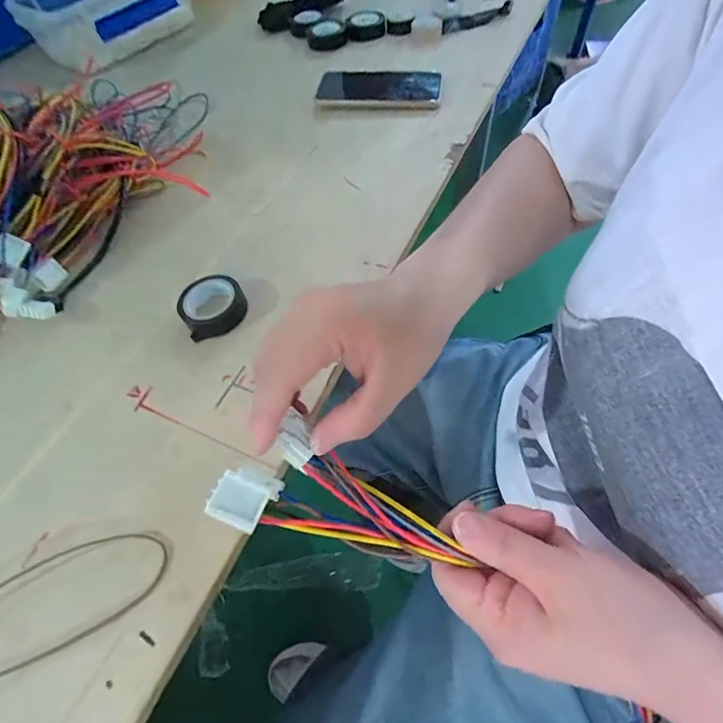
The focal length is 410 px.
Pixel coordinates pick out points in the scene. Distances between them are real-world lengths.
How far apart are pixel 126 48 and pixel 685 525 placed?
0.945m

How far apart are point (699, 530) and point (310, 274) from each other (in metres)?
0.367

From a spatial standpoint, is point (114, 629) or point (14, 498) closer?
point (114, 629)

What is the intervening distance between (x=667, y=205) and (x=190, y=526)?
1.048 ft

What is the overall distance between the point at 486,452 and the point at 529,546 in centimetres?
21.1

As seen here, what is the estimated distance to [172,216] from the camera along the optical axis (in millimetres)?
447

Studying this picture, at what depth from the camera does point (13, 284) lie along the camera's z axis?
357 mm

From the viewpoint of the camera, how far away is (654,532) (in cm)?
18.1

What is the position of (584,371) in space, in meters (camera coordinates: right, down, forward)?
(0.122, 0.005, 0.222)

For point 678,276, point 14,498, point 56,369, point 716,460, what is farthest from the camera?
point 56,369

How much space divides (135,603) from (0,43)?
88.2 cm

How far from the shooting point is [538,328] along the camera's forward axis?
483mm

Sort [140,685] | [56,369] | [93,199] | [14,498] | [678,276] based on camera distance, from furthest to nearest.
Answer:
1. [93,199]
2. [56,369]
3. [14,498]
4. [140,685]
5. [678,276]

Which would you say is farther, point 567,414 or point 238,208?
point 238,208

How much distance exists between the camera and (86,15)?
582 mm

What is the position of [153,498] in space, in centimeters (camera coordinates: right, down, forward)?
(-14.1, 9.3, 27.6)

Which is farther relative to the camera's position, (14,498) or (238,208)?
(238,208)

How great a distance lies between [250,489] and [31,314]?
30.2 centimetres

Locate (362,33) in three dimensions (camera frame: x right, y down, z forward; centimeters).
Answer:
(0.1, -51.6, 63.9)

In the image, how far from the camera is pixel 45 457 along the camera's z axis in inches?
11.61

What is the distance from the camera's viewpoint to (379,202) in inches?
17.31

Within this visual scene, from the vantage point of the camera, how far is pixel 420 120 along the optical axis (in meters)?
0.490

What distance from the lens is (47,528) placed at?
272 mm
